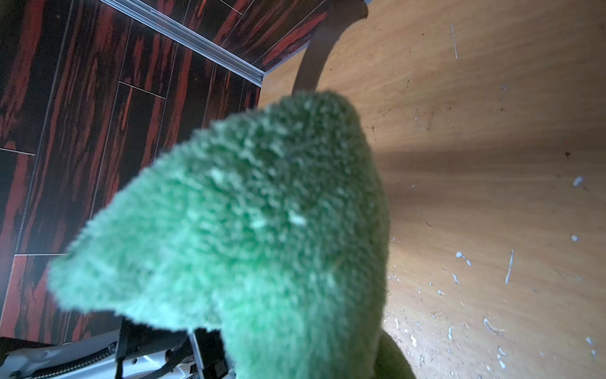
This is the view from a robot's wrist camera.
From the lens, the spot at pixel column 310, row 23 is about 54 centimetres away.
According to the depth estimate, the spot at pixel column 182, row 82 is 69 centimetres from the camera.
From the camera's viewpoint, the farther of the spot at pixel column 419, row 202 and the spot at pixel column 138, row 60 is the spot at pixel column 138, row 60.
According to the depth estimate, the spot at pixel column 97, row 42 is 56 centimetres from the camera.
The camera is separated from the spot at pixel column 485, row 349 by 21 centimetres.
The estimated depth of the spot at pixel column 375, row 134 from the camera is 35 centimetres.
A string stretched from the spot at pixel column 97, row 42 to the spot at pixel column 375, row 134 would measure 76 centimetres.
